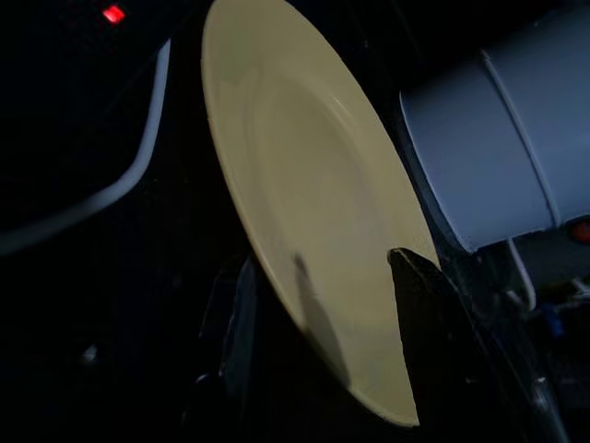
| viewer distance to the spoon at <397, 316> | No spoon in view |
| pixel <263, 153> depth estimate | 6.1 inches |
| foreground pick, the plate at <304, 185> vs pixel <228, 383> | Pixel <228, 383> |
